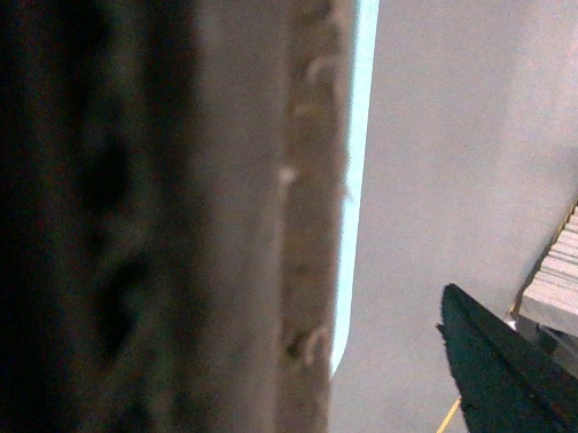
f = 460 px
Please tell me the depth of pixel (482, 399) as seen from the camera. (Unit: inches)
Estimated at 3.3 in.
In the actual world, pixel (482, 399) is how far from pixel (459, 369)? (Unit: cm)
They're about 0.9 cm apart.
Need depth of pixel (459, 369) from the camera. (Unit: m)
0.091 m from the camera.
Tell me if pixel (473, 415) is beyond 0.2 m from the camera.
No
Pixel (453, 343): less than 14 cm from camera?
Yes
